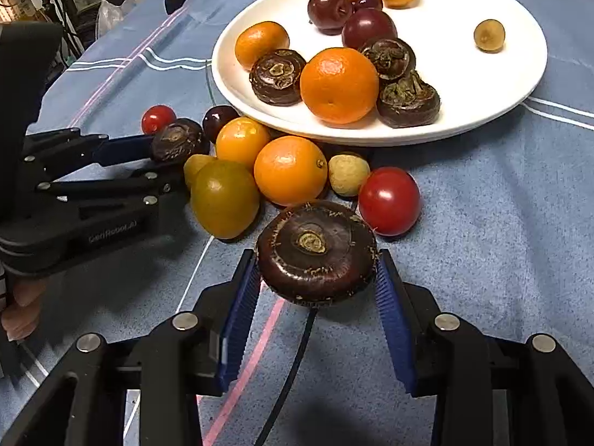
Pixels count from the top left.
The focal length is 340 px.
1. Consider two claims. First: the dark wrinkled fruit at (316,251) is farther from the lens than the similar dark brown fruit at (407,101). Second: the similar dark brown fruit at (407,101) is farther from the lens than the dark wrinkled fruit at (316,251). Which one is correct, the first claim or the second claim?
The second claim
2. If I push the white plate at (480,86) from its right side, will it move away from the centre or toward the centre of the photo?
Toward the centre
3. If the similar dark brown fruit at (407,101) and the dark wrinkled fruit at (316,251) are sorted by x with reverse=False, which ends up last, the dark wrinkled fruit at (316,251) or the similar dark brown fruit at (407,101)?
The similar dark brown fruit
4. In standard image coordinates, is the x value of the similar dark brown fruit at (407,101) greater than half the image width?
Yes
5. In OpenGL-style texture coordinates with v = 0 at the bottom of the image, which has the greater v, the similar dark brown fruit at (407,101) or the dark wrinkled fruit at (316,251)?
The similar dark brown fruit
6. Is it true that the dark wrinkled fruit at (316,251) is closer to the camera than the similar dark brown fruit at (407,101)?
Yes
